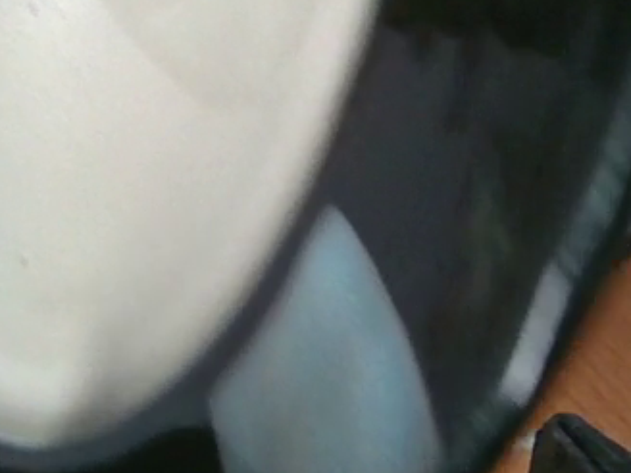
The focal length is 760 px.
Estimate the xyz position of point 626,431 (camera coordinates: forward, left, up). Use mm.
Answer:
(218, -85, -53)

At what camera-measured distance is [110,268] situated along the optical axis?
0.342 ft

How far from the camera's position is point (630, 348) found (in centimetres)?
22.4

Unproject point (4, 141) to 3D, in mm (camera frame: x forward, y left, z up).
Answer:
(130, 56, 17)

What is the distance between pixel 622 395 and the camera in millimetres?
221

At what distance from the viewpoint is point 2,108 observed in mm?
132

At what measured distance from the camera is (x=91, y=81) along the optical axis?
11.5 centimetres

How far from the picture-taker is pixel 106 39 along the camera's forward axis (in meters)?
0.113

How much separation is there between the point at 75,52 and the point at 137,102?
22 mm

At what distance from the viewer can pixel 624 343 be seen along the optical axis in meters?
0.225

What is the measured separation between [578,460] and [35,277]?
82 millimetres

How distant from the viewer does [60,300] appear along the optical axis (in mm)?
112

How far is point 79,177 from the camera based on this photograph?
0.114m

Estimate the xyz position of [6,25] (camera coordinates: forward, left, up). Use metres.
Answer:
(0.134, 0.058, 0.039)
